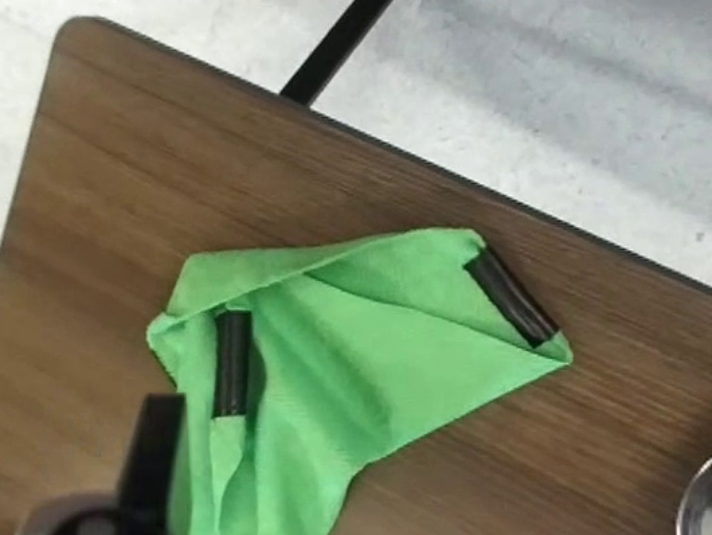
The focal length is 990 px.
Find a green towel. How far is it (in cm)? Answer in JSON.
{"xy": [386, 346], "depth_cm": 46.3}
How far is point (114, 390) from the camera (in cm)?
52.4
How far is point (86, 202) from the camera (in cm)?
50.1
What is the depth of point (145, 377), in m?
0.515
